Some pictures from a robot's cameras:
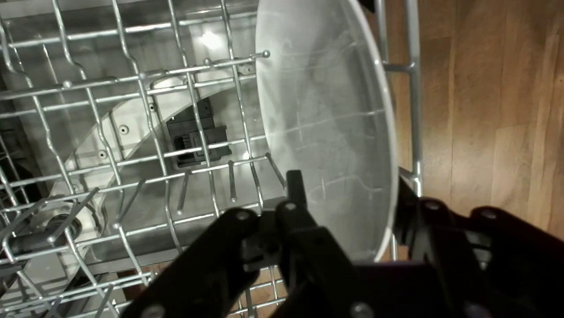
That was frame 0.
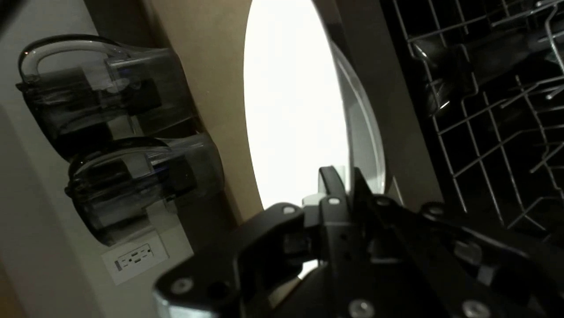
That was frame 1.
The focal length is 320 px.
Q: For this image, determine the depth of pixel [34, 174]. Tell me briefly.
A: It's 65.3 cm away.
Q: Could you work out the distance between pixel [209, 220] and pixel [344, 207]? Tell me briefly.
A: That's roughly 66.8 cm.
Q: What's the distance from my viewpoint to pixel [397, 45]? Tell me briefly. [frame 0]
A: The camera is 88.5 cm from pixel [397, 45].
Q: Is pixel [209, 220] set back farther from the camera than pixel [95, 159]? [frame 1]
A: Yes.
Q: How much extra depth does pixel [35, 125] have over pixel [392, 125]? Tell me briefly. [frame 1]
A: 41.9 cm farther.
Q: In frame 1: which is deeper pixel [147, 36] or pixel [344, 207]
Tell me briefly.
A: It's pixel [147, 36].
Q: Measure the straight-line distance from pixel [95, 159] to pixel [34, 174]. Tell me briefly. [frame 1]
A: That's roughly 22.0 cm.
